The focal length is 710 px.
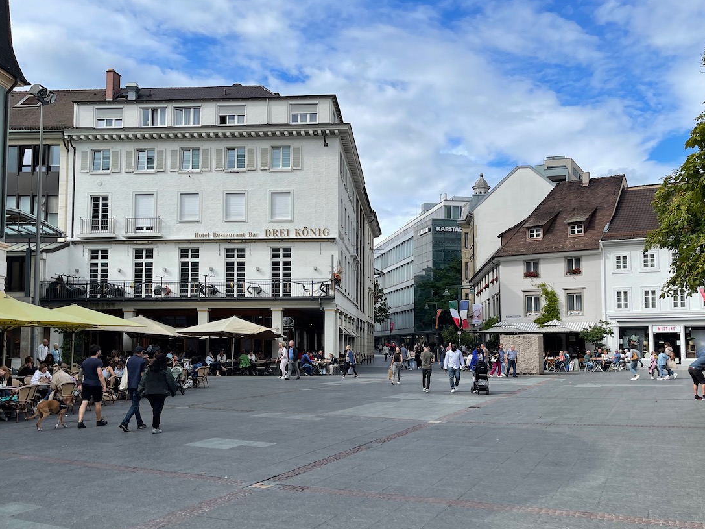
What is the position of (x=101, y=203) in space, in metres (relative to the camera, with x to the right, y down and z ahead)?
(-16.52, -3.99, 47.49)

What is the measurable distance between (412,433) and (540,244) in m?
47.0

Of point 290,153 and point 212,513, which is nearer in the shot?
point 212,513

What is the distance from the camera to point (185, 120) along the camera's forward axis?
48.1 meters

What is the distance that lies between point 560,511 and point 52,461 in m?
7.21

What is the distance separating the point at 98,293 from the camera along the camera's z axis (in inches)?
1779

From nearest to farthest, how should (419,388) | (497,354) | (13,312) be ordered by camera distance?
1. (13,312)
2. (419,388)
3. (497,354)

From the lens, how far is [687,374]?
37728mm

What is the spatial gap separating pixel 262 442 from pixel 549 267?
4789 cm

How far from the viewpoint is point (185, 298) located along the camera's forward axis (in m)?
44.0

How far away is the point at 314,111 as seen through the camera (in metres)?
47.5

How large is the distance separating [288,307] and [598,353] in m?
21.3

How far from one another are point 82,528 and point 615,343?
5054 cm

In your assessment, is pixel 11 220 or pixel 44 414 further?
pixel 11 220

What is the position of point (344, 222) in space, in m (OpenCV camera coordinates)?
(-0.55, -2.98, 51.22)

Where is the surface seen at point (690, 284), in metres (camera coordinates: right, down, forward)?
(8.77, 0.53, 18.45)

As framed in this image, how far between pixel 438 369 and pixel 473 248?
28129 millimetres

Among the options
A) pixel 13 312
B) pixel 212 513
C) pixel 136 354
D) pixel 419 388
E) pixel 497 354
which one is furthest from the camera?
pixel 497 354

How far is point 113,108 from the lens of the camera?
159 ft

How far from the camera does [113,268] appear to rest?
46333 mm

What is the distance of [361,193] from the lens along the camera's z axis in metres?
66.3

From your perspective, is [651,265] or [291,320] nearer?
[291,320]

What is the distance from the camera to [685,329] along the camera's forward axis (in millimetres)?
50524
